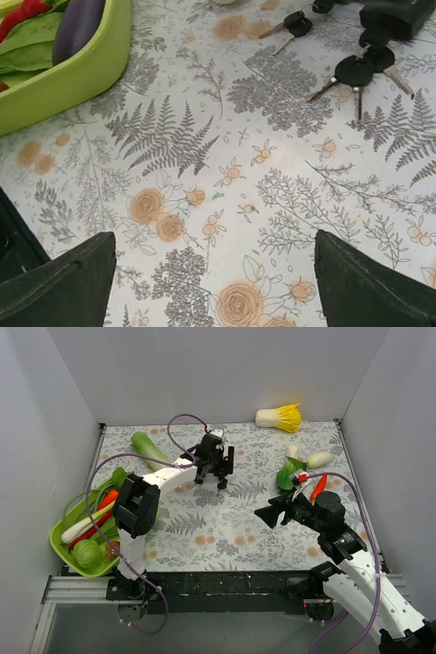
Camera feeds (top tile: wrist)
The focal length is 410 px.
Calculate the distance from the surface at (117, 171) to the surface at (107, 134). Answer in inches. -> 2.3 in
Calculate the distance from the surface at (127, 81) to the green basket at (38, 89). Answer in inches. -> 4.2 in
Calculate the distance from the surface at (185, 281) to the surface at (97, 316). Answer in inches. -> 10.0 in
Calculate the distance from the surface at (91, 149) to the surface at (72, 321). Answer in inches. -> 16.3 in
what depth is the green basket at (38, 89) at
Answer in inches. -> 19.0 in
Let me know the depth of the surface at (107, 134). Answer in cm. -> 50.0 cm
